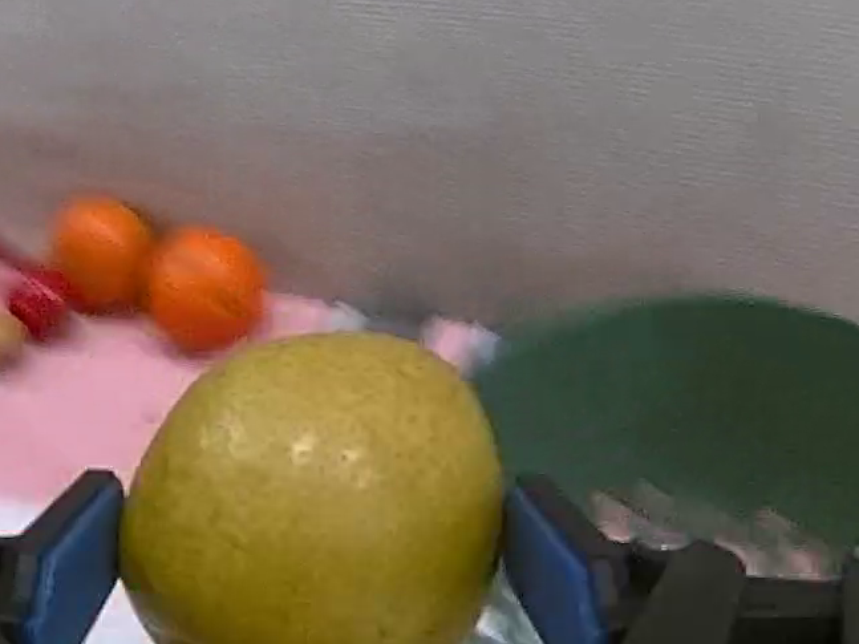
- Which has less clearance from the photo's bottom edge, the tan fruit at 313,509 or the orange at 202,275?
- the tan fruit
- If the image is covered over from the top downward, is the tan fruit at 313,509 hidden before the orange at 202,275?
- no
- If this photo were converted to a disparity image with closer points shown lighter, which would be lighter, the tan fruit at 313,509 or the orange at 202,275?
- the tan fruit
